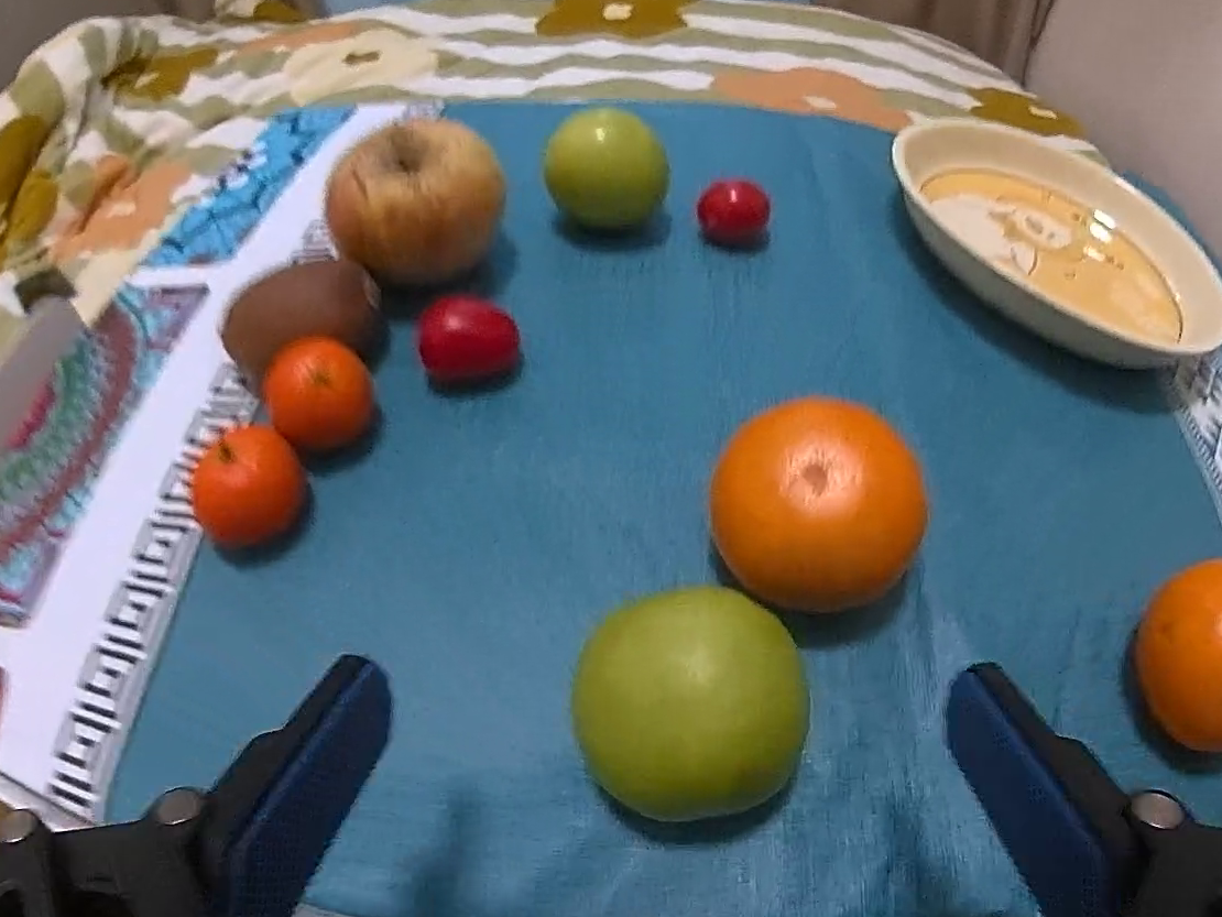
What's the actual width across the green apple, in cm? About 4.9 centimeters
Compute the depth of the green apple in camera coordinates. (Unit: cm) About 12.3 centimeters
